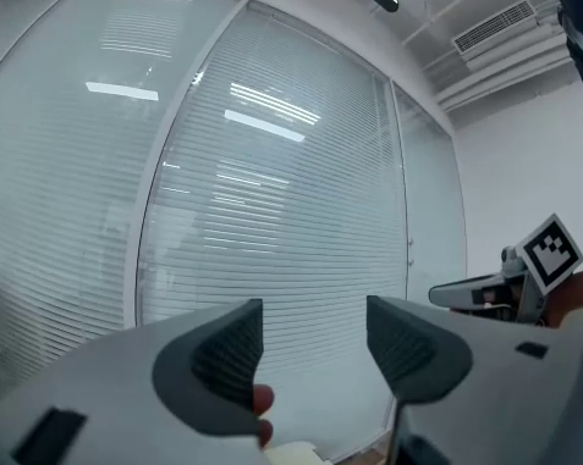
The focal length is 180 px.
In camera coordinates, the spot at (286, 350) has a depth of 51.6 cm.
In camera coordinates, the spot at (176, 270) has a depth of 39.7 cm.
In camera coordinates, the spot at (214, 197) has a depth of 43.7 cm.
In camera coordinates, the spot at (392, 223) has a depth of 73.0 cm.
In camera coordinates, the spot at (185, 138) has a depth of 39.6 cm.
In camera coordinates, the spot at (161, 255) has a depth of 38.2 cm.
